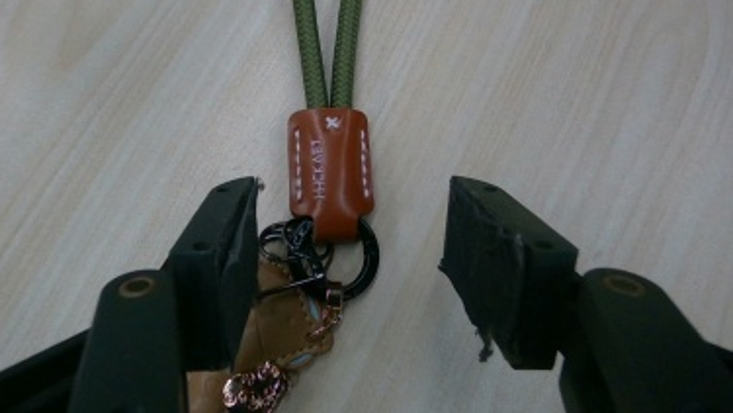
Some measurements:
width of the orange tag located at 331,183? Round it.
1 inch
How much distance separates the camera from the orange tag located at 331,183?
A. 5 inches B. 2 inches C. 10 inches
A.
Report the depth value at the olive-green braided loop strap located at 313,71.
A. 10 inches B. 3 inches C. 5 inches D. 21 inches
C.
